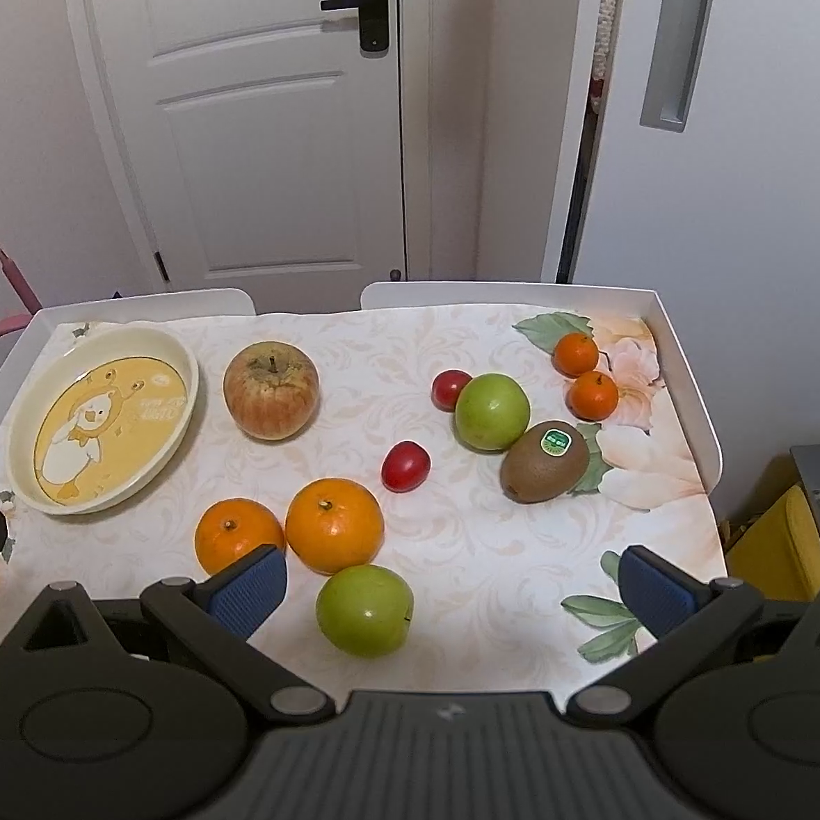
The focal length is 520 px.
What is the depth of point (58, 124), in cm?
81.6
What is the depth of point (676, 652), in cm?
6.6
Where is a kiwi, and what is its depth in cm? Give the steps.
Pixel: (545, 461)
Edge pixels: (509, 498), (578, 431)
Span in pixels = sqrt((578 - 509)^2 + (498 - 431)^2) = 96 px
Actual span: about 6.5 cm
Depth = focal length * actual span / span in pixels = 520 * 6.5 / 96 = 35.2 cm
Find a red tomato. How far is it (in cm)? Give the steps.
Pixel: (405, 467)
Edge pixels: (393, 492), (418, 443)
Span in pixels = sqrt((418 - 393)^2 + (492 - 443)^2) = 55 px
Actual span: about 3.7 cm
Depth = focal length * actual span / span in pixels = 520 * 3.7 / 55 = 35.0 cm
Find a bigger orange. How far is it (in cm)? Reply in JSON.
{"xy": [335, 524], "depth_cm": 29.3}
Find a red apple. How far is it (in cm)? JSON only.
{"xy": [270, 398], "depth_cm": 33.9}
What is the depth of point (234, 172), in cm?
116.3
